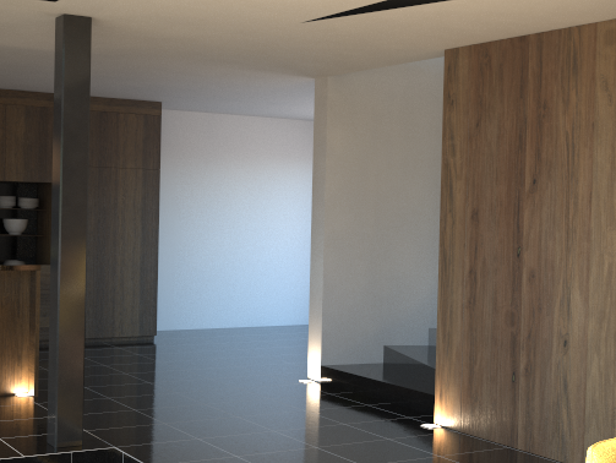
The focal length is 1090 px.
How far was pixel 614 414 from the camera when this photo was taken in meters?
6.26

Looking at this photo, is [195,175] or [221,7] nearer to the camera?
[221,7]

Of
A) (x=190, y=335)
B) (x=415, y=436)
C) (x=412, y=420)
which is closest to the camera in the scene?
(x=415, y=436)

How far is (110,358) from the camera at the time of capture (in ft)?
35.7

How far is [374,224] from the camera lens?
9.73 m

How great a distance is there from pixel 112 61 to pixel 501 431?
14.4 ft

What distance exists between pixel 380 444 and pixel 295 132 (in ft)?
25.1

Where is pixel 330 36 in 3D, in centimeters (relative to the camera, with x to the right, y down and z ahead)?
(15, -131, 731)

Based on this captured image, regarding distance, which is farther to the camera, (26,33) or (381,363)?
(381,363)

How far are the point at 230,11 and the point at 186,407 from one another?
10.6 ft

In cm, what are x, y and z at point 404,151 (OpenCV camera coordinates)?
(88, -73, 979)

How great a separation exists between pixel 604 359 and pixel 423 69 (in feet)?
13.7

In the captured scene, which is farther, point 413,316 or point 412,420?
point 413,316

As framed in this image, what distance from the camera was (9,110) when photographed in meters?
11.5

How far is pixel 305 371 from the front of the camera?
1022 centimetres

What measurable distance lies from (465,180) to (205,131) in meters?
6.60

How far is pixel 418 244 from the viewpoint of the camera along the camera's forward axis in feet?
32.2

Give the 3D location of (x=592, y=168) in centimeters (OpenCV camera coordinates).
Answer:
(171, -38, 644)

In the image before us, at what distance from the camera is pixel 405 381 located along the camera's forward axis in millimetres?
8756

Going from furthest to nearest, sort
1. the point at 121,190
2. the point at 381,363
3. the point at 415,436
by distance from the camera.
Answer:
1. the point at 121,190
2. the point at 381,363
3. the point at 415,436

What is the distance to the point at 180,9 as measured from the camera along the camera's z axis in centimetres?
650

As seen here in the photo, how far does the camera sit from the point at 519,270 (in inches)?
276

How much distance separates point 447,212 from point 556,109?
128 cm
